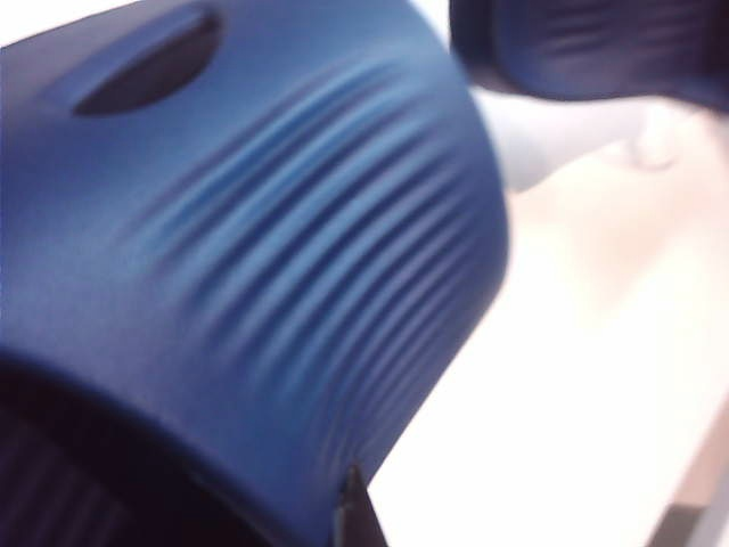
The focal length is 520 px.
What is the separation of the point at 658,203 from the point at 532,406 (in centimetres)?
18.5

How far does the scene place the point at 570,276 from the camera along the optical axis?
0.314 m

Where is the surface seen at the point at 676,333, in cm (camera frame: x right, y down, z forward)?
(20.9, 4.0, 36.0)

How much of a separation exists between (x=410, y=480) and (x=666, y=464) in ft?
0.658

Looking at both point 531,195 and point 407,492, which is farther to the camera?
point 531,195

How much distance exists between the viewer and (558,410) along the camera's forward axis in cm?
29.7

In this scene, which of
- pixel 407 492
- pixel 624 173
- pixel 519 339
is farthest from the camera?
pixel 624 173

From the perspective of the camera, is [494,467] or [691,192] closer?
[494,467]

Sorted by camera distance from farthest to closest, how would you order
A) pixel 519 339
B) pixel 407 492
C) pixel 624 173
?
pixel 624 173
pixel 519 339
pixel 407 492

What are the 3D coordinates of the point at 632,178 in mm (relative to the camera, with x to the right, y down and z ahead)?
(177, -66, 355)

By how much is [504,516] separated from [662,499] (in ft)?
0.448

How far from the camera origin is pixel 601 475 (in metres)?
0.308

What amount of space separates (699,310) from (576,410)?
0.148 m

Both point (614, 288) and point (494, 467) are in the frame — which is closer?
point (494, 467)

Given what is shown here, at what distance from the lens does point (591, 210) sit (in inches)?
13.02

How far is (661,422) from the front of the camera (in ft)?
1.119

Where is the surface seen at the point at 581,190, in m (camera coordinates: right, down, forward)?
(0.131, -0.053, 0.328)

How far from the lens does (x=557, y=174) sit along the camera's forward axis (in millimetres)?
319

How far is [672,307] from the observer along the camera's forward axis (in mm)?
361

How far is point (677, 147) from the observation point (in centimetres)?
38.6

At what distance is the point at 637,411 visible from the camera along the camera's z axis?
1.084ft

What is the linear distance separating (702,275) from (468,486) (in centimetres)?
25.3
